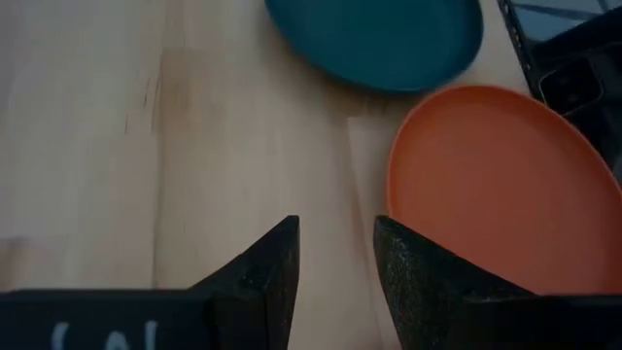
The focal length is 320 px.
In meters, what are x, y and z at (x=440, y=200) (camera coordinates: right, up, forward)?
(0.099, -0.018, 0.245)

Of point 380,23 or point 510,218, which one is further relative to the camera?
point 380,23

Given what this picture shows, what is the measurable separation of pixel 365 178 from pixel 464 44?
6.52 inches

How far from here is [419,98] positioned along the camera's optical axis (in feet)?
0.932

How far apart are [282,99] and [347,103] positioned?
5.5cm

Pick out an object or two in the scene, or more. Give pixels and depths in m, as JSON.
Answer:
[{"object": "orange plate", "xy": [496, 185], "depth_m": 0.263}]

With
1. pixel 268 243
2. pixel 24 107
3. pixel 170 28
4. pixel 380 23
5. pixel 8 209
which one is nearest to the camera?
pixel 268 243

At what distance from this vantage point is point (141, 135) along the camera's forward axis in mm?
215

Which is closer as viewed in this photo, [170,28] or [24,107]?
[24,107]

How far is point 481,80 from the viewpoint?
0.310 metres

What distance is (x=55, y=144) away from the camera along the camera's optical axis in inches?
7.91

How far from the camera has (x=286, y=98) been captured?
0.828 ft

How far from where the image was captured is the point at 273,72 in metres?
0.258

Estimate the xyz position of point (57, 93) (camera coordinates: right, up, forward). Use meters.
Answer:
(-0.175, 0.058, 0.213)

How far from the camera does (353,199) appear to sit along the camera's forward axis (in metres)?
0.234

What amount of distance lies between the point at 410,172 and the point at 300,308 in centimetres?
13.0

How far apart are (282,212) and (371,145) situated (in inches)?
3.64

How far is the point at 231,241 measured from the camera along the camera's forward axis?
0.204 meters
